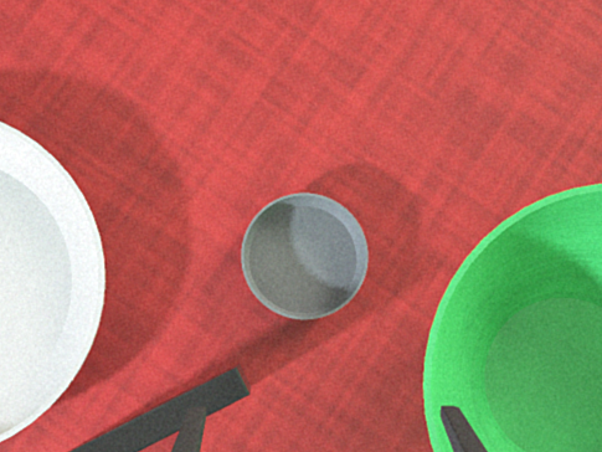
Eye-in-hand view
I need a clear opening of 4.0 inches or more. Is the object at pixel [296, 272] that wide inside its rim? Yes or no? No.
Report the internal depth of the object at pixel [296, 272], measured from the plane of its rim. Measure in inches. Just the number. 0.4
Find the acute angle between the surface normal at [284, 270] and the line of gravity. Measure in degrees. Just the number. 0
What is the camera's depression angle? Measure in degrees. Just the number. 80
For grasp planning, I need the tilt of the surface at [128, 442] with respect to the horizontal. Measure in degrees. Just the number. 0
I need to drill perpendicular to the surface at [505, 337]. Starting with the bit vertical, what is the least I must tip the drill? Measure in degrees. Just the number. 1
